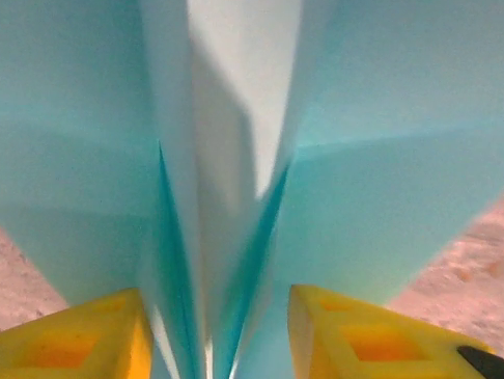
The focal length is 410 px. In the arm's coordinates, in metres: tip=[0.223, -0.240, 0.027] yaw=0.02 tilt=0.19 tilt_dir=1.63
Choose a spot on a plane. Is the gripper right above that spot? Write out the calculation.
Plane: pixel (32, 61)
Spot straight below the gripper: (219, 287)
Gap right in the picture ≈ -0.043 m
Gap up in the picture ≈ 0.054 m
Picture right, in the arm's axes = (cos(yaw), sin(yaw)) = (cos(0.02), sin(0.02)) = (1.000, 0.020)
Picture up, in the arm's axes = (-sin(yaw), cos(yaw)) = (-0.020, 1.000)
Move = gap right × picture right + gap up × picture up = -0.043 × (1.000, 0.020) + 0.054 × (-0.020, 1.000) = (-0.044, 0.053) m
New position = tip + move = (0.223, -0.240) + (-0.044, 0.053) = (0.179, -0.187) m
Distance to move = √((-0.044)² + 0.053²) = 0.069 m
Lined up (within 0.02 m)? 0.069 ≥ 0.02, so no
